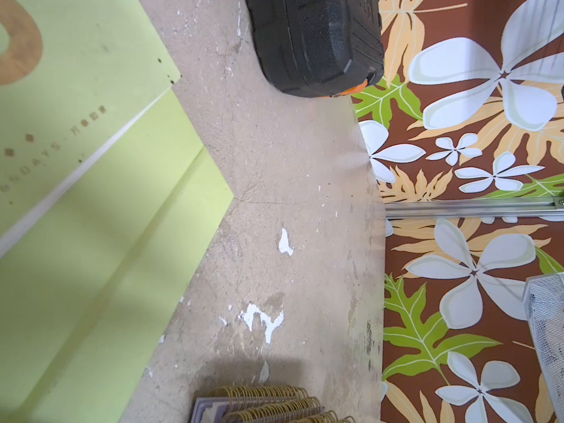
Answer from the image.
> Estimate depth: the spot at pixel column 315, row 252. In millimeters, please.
304 mm.
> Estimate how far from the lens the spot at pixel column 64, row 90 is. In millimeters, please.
73 mm.
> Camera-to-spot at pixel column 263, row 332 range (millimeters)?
200 mm.
